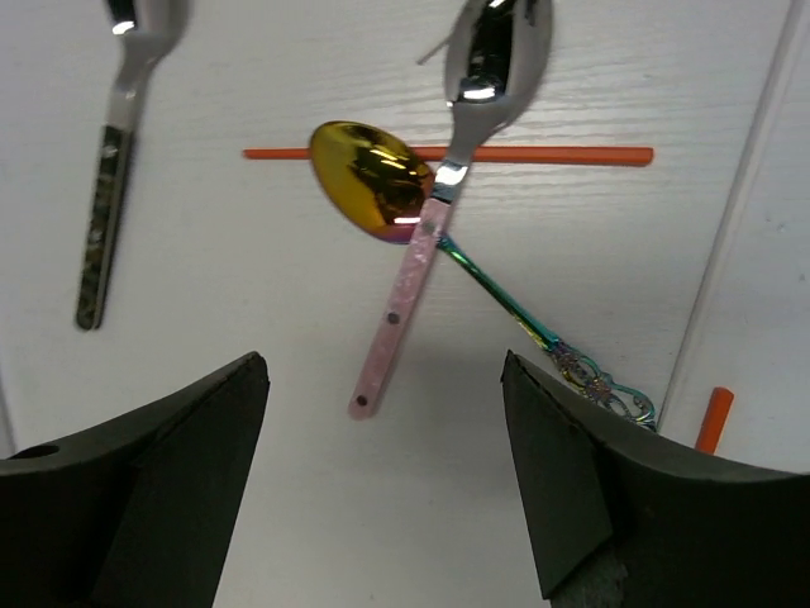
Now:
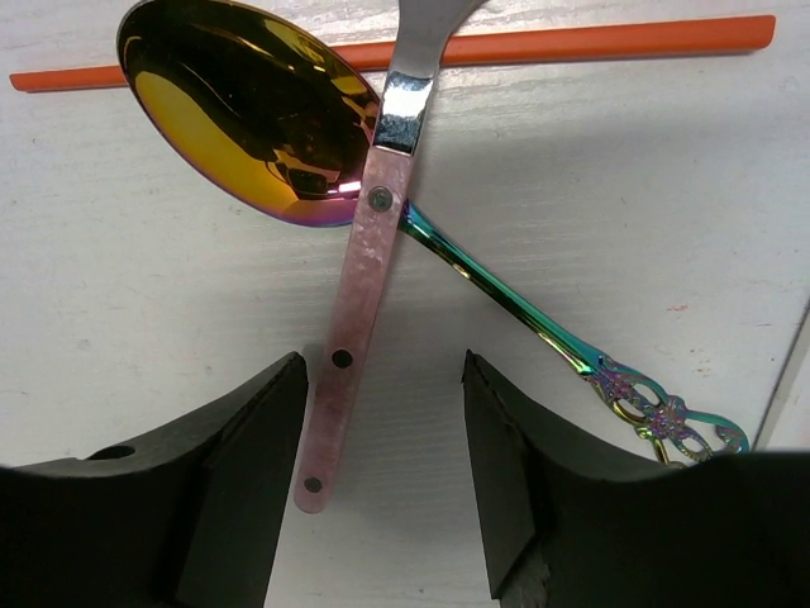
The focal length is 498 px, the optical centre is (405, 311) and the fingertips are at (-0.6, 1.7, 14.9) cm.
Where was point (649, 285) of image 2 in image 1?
[590, 298]
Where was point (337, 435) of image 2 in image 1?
[385, 371]
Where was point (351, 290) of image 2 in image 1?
[404, 277]
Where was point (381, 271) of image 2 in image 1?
[423, 269]
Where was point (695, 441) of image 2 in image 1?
[619, 405]
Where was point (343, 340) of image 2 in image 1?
[396, 306]
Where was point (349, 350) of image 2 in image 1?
[398, 313]
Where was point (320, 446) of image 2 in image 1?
[374, 377]
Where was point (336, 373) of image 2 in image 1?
[387, 328]
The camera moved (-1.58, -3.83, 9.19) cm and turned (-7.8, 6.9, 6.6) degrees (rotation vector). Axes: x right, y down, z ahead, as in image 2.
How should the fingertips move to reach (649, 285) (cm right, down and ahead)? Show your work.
Same point in image 1: (590, 298)
Lens distortion: small
Corrected for the turn = (590, 298) rotated by (7.8, -6.9, -6.6) degrees = (520, 214)
Parallax in x = 520 − 649 = -129 px
Pixels from centre = 520 − 405 = 115 px
Depth = (focal length × move right − pixels from centre × move ahead) / parallax = (498 × (-1.58) − 115 × 9.19) / (-129) = (-786.84 − 1056.85) / (-129) = -1843.69 / (-129) = 14.3 cm
Right of the camera = (x − centre x) × depth / focal length = (649 − 405) × 14.3 / 498 = 7.0 cm
Down from the camera = (y − centre y) × depth / focal length = (285 − 311) × 14.3 / 498 = -0.7 cm
Offset = (right, down, depth) − fingertips = (7.0, -0.7, 14.3) − (-0.6, 1.7, 14.9) = (7.6, -2.4, -0.6) cm
Would the fingertips close on that exact spot? no
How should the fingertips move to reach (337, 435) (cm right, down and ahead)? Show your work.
Same point in image 1: (385, 371)
Lens distortion: small
Corrected for the turn = (385, 371) rotated by (7.8, -6.9, -6.6) degrees = (328, 309)
Parallax in y = 309 − 435 = -126 px
Pixels from centre = 309 − 311 = -2 px
Depth = (focal length × move down − pixels from centre × move ahead) / parallax = (498 × (-3.83) − (-2) × 9.19) / (-126) = (-1907.34 − (-18.38)) / (-126) = -1888.96 / (-126) = 15.0 cm
Right of the camera = (x − centre x) × depth / focal length = (337 − 405) × 15.0 / 498 = -2.0 cm
Down from the camera = (y − centre y) × depth / focal length = (435 − 311) × 15.0 / 498 = 3.7 cm
Offset = (right, down, depth) − fingertips = (-2.0, 3.7, 15.0) − (-0.6, 1.7, 14.9) = (-1.4, 2.0, 0.1) cm
Would the fingertips close on that exact spot? maybe
